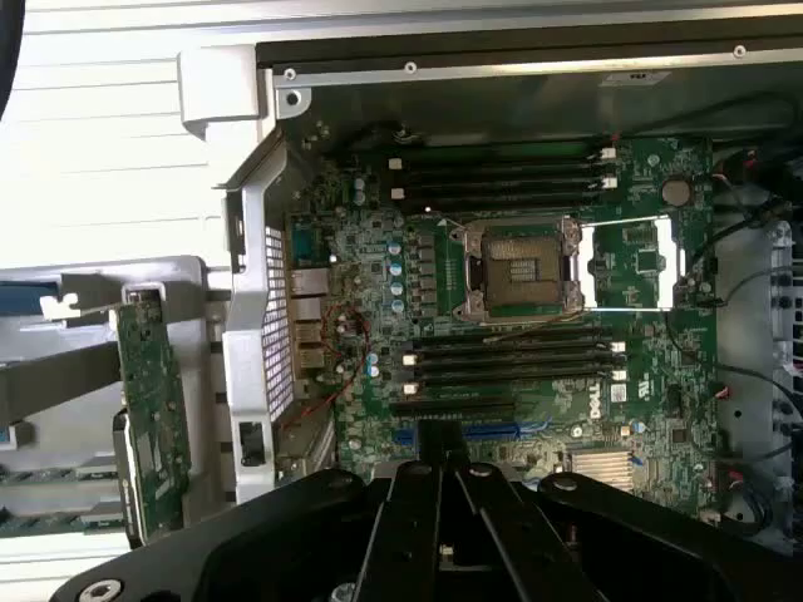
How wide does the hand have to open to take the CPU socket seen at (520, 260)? 7.8 centimeters.
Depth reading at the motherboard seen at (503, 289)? 35.5 centimeters.
